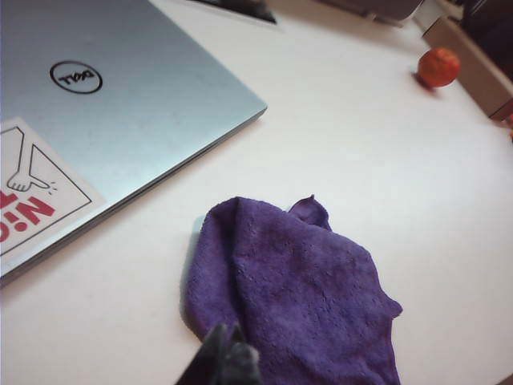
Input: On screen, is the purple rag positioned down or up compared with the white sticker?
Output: down
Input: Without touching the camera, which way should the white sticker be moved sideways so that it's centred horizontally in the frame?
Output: right
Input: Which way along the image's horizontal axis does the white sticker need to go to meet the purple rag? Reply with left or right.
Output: right
